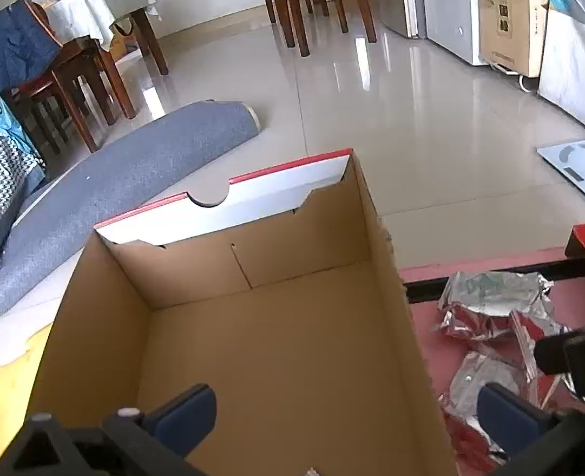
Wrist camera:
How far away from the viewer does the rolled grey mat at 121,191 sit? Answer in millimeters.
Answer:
1049 mm
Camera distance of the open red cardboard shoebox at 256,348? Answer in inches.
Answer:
12.7 in
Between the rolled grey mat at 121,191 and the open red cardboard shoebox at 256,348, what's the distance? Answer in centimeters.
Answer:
88.3 cm
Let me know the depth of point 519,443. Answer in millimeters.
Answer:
89 mm
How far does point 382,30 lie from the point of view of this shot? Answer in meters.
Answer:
2.061 m
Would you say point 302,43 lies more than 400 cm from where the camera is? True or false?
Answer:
False
